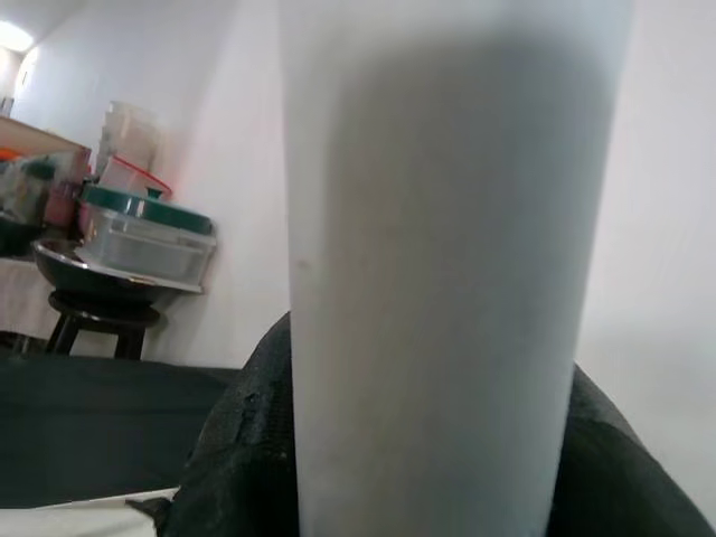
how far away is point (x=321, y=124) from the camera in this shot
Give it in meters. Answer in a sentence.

Measured from the camera, point (x=321, y=124) is 0.071 m away.

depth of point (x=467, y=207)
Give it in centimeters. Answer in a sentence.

The estimated depth of point (x=467, y=207) from the camera is 6.6 cm.

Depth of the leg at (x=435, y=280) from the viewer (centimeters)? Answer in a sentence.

Along the camera's viewing axis, the leg at (x=435, y=280) is 6.9 cm out.

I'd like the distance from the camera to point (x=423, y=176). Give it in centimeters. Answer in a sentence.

The z-distance from the camera to point (x=423, y=176) is 6.6 cm.

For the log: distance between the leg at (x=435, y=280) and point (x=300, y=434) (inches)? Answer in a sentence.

Measured in 3D, the distance from the leg at (x=435, y=280) to point (x=300, y=434) is 1.2 in.

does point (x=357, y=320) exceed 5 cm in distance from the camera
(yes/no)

yes

